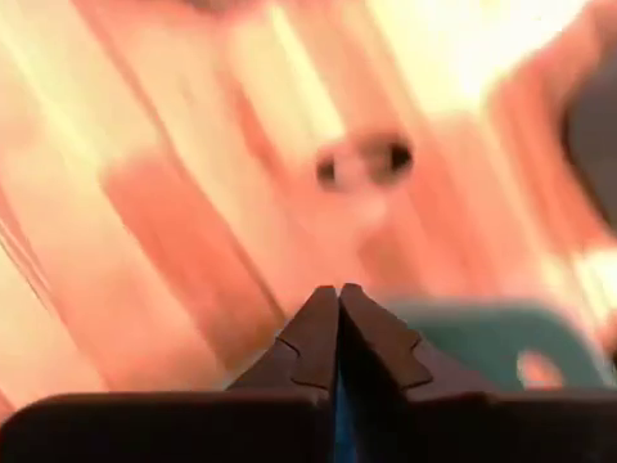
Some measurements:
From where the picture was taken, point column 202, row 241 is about 22.0 centimeters away.
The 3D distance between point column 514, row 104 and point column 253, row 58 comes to 18.5 centimeters.
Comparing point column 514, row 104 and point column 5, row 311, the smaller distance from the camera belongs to point column 5, row 311.
